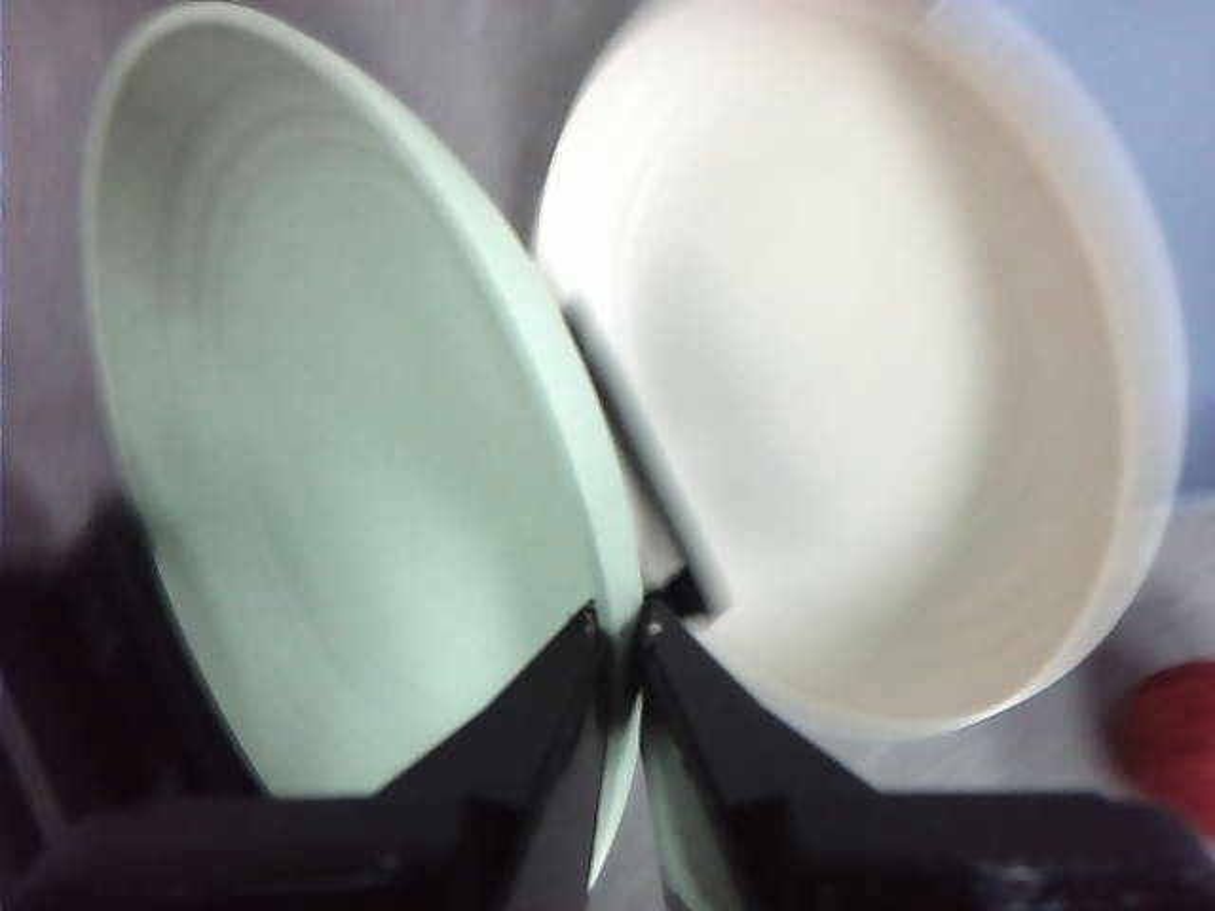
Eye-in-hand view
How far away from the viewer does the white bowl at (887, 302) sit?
~9.1 inches.
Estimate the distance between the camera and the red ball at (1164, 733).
~13.1 inches.
